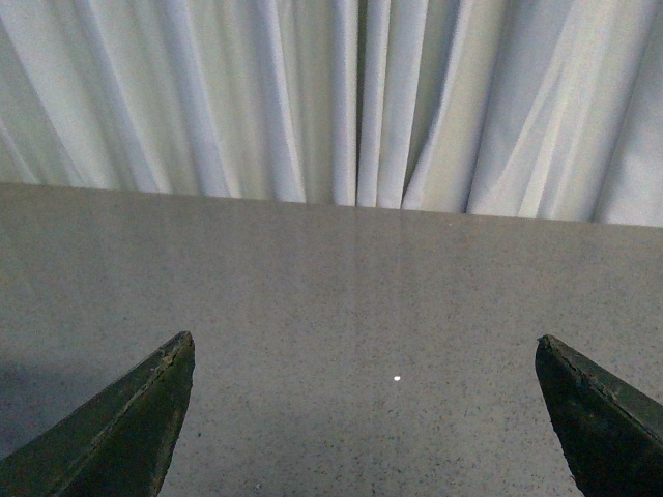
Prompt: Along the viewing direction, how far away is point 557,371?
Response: Estimated at 0.090m.

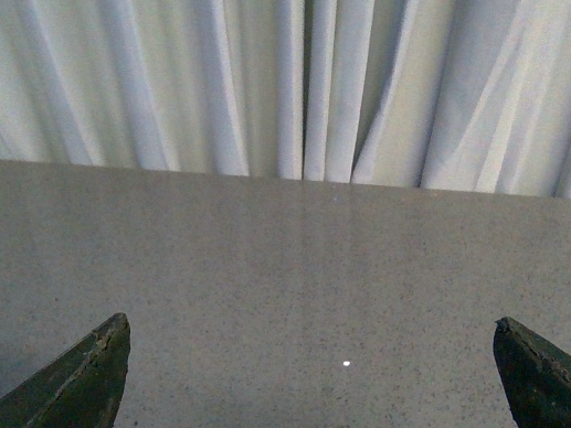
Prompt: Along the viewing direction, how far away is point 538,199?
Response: Estimated at 0.628m.

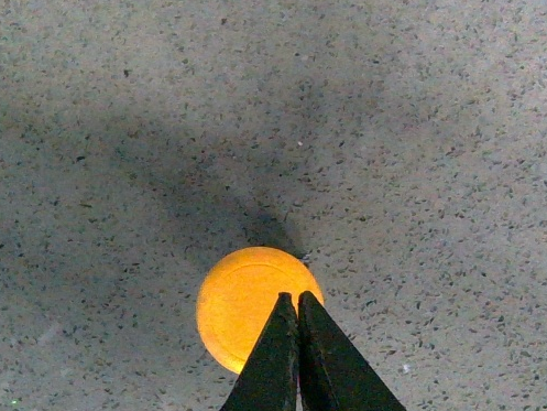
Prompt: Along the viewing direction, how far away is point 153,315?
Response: Estimated at 0.196m.

